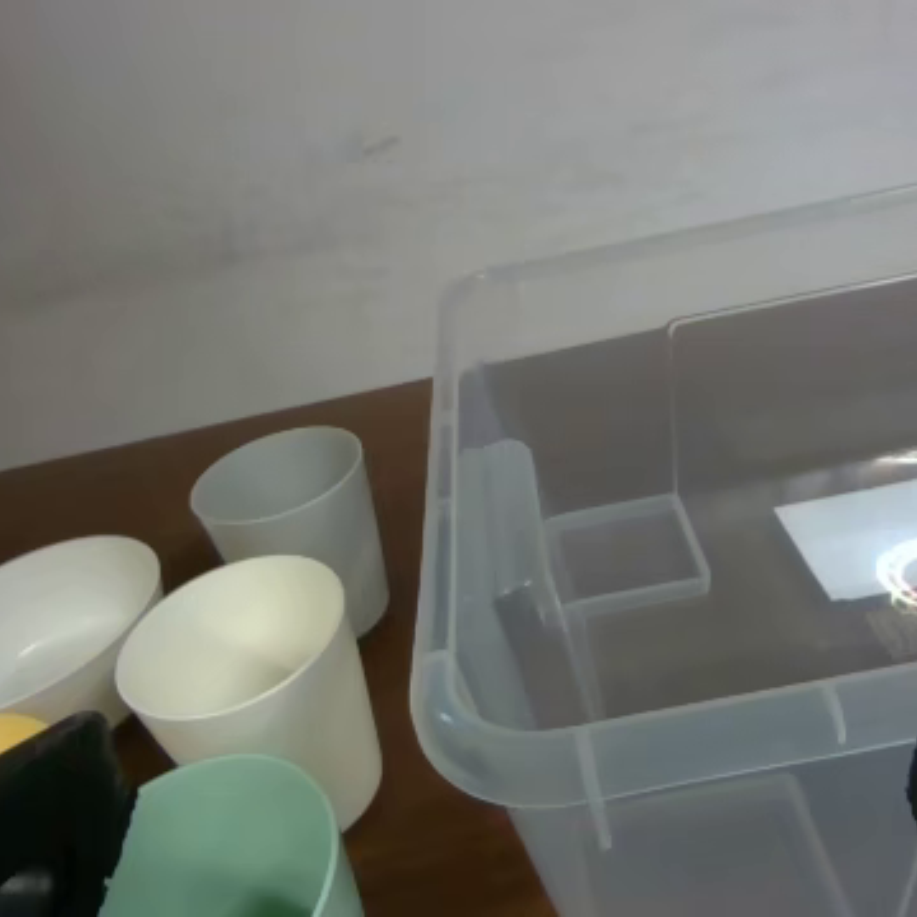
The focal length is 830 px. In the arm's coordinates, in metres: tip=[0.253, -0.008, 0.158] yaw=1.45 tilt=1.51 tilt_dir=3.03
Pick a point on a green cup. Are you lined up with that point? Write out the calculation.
Green cup: pixel (233, 849)
Where the gripper would land, going straight down: below the picture
Offset right in the picture ≈ -0.106 m
Offset up in the picture ≈ 0.081 m
Picture right, in the arm's axes = (cos(yaw), sin(yaw)) = (cos(1.45), sin(1.45)) = (0.121, 0.993)
Picture up, in the arm's axes = (-sin(yaw), cos(yaw)) = (-0.993, 0.121)
Move = offset right × picture right + offset up × picture up = -0.106 × (0.121, 0.993) + 0.081 × (-0.993, 0.121) = (-0.093, -0.095) m
Goal = tip + move = (0.253, -0.008) + (-0.093, -0.095) = (0.160, -0.103) m
Distance to move = √((-0.093)² + (-0.095)²) = 0.133 m
Lined up (within 0.02 m)? 0.133 ≥ 0.02, so no
